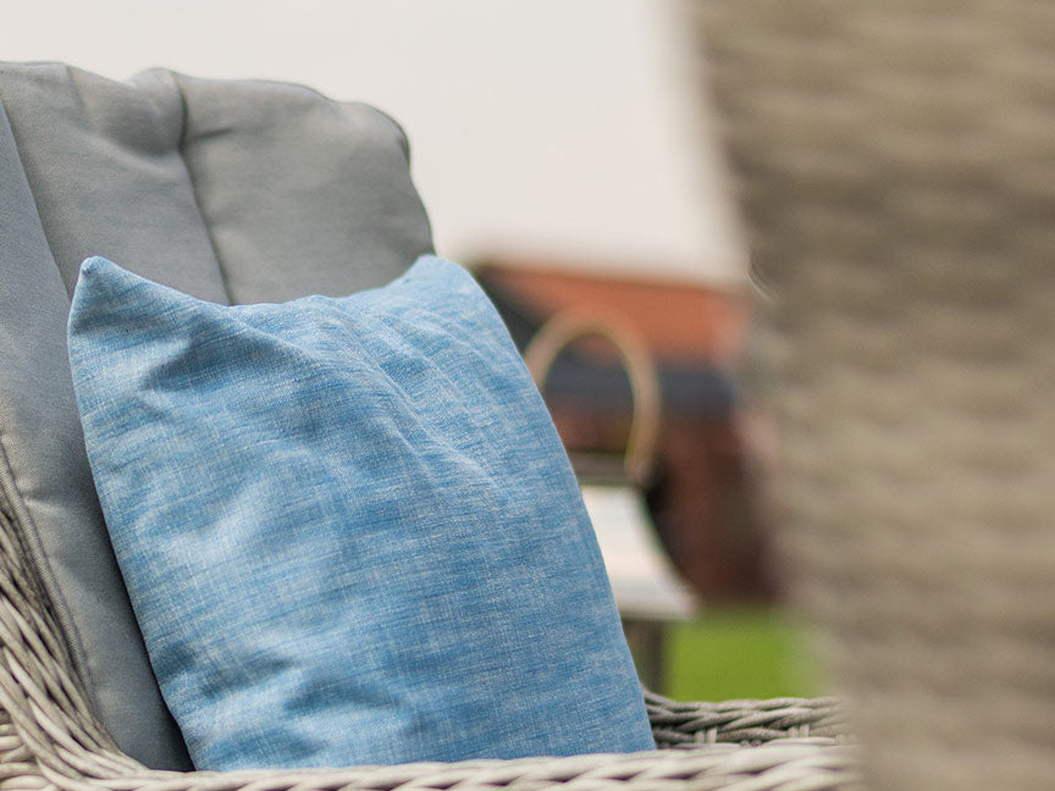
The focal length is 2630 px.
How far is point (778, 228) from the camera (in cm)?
100.1
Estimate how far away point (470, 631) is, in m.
1.56
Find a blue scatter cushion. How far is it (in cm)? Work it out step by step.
Position in the image: (346, 524)
Edge pixels: (73, 296), (650, 747)
Size in pixels = √((650 - 73)² + (747 - 296)²) = 732 px
Real size ≈ 43.9 cm
Distance = focal length × real size / size in pixels = 2630 × 43.9 / 732 = 157.7 cm
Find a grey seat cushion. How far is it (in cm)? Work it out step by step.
Position in the image: (123, 204)
Edge pixels: (117, 744), (141, 76)
Size in pixels = √((141 - 117)² + (744 - 76)²) = 668 px
Real size ≈ 43.1 cm
Distance = focal length × real size / size in pixels = 2630 × 43.1 / 668 = 169.7 cm
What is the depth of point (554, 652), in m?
1.61
